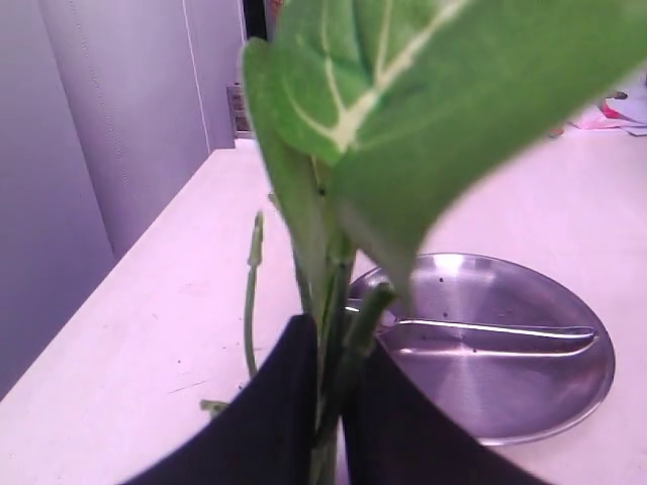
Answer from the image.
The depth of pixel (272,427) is 2.8 in.
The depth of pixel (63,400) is 14.4 in.
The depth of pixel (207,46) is 64.4 in.
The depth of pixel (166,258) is 20.7 in.
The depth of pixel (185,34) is 57.9 in.
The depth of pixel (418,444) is 2.6 in.
